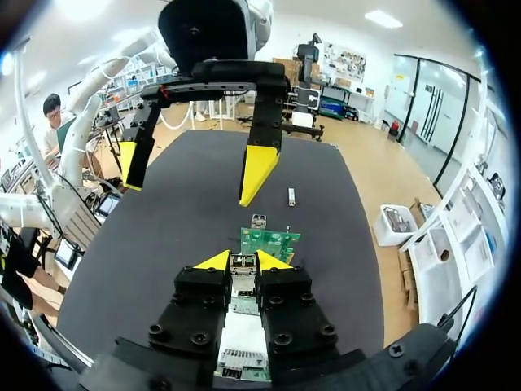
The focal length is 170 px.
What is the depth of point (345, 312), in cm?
21.3
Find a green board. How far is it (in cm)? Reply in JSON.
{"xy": [273, 242], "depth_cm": 19.5}
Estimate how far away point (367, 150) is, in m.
2.267
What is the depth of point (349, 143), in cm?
236.6
